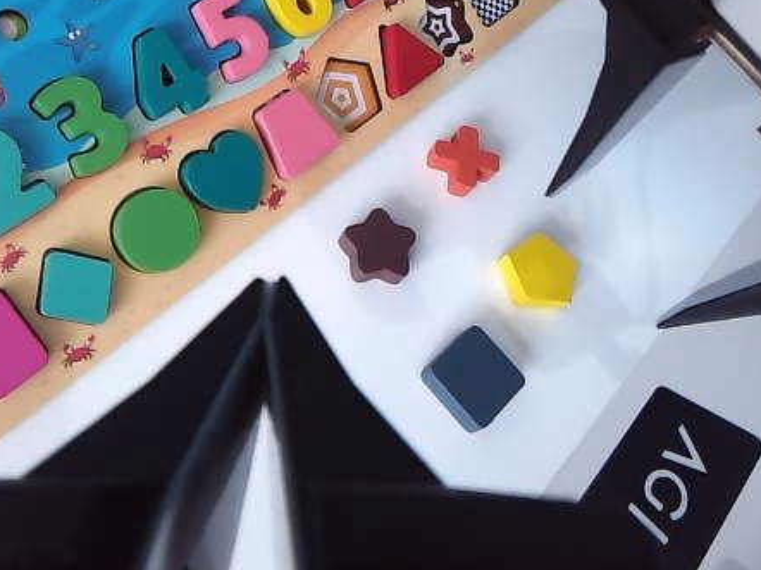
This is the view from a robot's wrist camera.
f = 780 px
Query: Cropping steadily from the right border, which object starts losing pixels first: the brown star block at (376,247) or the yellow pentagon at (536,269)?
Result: the yellow pentagon
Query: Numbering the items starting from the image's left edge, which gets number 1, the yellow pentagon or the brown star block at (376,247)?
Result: the brown star block
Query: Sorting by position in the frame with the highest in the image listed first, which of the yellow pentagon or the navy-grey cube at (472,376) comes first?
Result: the yellow pentagon
